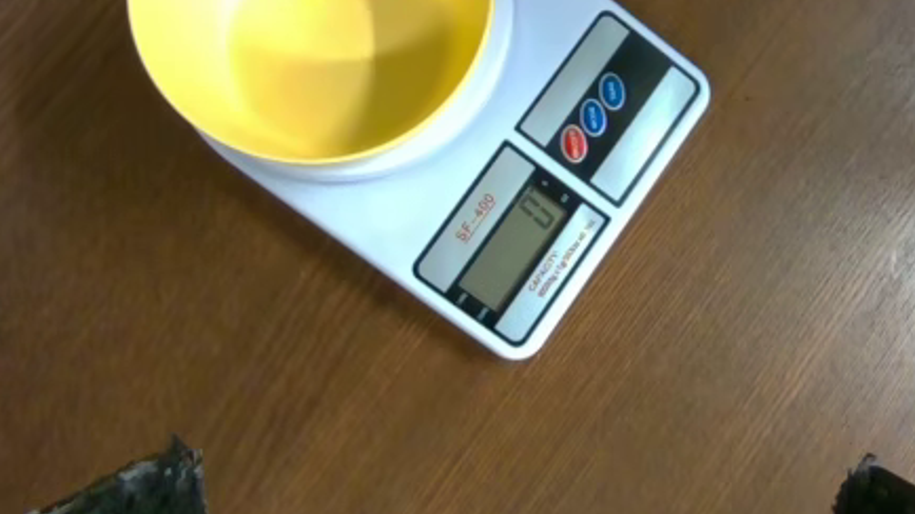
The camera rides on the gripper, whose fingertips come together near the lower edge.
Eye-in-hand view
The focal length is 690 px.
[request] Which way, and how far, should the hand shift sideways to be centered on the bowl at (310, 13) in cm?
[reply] 8.6 cm left.
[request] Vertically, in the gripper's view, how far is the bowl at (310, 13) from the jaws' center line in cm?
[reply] 4.0 cm up.
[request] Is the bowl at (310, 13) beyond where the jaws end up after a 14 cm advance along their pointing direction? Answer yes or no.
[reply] Yes.
